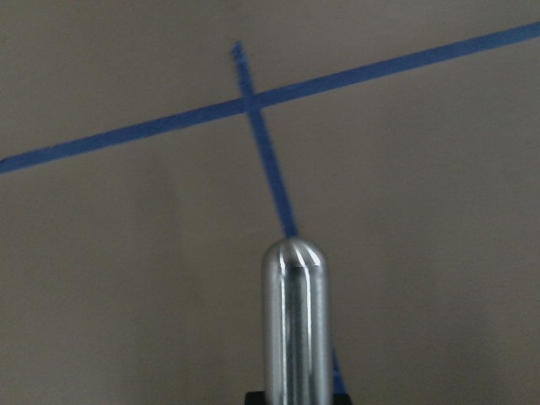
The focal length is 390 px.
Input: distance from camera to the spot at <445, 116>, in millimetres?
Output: It's roughly 255 mm from the lens.
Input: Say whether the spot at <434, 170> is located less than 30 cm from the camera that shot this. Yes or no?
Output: yes
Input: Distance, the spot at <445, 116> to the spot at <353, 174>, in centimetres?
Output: It's about 7.1 cm.
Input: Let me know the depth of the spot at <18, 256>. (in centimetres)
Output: The camera is 25.0 cm from the spot at <18, 256>.
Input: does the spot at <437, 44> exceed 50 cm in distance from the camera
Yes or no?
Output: no
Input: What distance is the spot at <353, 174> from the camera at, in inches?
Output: 10.0 in, roughly.
